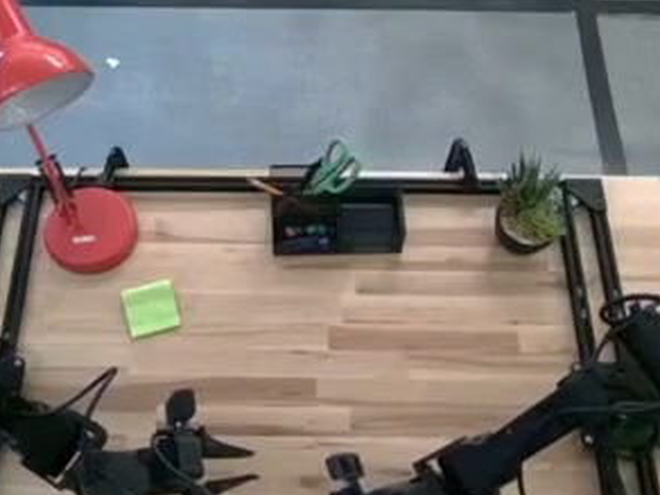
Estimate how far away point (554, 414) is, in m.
0.702
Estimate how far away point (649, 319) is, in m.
0.681
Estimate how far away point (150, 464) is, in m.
0.822
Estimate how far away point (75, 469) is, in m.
0.776
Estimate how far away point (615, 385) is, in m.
0.895
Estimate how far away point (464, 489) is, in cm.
79.5
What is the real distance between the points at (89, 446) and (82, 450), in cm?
0.8
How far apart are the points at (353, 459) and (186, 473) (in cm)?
25.2
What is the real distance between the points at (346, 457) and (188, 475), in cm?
23.6
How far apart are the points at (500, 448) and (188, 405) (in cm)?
35.9
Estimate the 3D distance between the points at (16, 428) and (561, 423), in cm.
54.9
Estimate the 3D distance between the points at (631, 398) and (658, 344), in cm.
24.6
